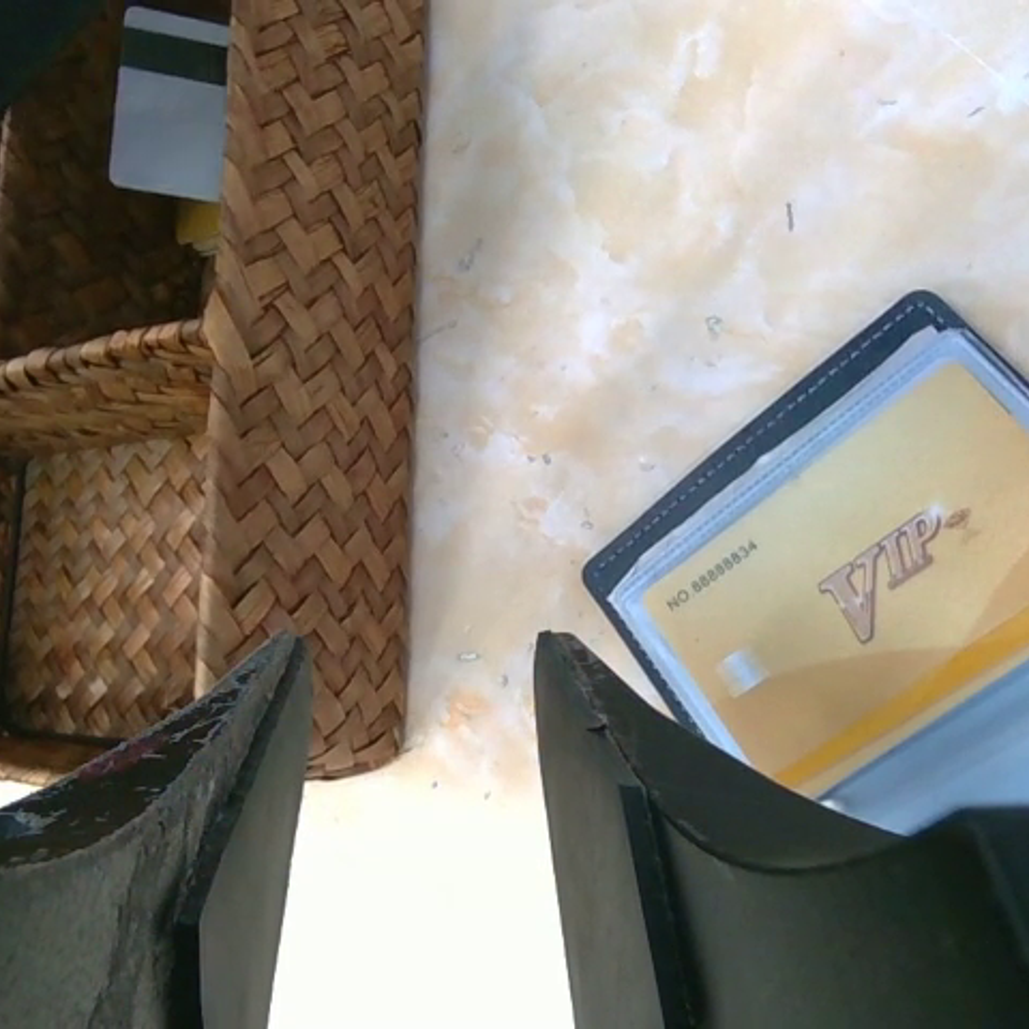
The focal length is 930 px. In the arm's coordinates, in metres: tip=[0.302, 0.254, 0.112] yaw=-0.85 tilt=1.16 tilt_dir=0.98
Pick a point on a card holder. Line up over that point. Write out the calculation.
Card holder: pixel (914, 605)
Spot straight below the gripper: (633, 676)
Gap right in the picture ~ 0.066 m
Gap up in the picture ~ 0.013 m
Picture right, in the arm's axes = (cos(yaw), sin(yaw)) = (cos(-0.85), sin(-0.85)) = (0.660, -0.751)
Picture up, in the arm's axes = (-sin(yaw), cos(yaw)) = (0.751, 0.660)
Move = gap right * picture right + gap up * picture up = 0.066 * (0.660, -0.751) + 0.013 * (0.751, 0.660) = (0.053, -0.041) m
Target = tip + move = (0.302, 0.254) + (0.053, -0.041) = (0.355, 0.213) m
Length of the move = sqrt(0.053**2 + (-0.041)**2) = 0.067 m
Lined up already (within 0.02 m)? 0.067 >= 0.02, so no
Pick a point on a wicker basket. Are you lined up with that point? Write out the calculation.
Wicker basket: pixel (112, 470)
Spot straight below the gripper: (633, 676)
Gap right in the picture ~ -0.195 m
Gap up in the picture ~ 0.079 m
Picture right, in the arm's axes = (cos(yaw), sin(yaw)) = (cos(-0.85), sin(-0.85)) = (0.660, -0.751)
Picture up, in the arm's axes = (-sin(yaw), cos(yaw)) = (0.751, 0.660)
Move = gap right * picture right + gap up * picture up = -0.195 * (0.660, -0.751) + 0.079 * (0.751, 0.660) = (-0.069, 0.199) m
Target = tip + move = (0.302, 0.254) + (-0.069, 0.199) = (0.233, 0.453) m
Length of the move = sqrt((-0.069)**2 + 0.199**2) = 0.211 m
Lined up (within 0.02 m)? 0.211 >= 0.02, so no
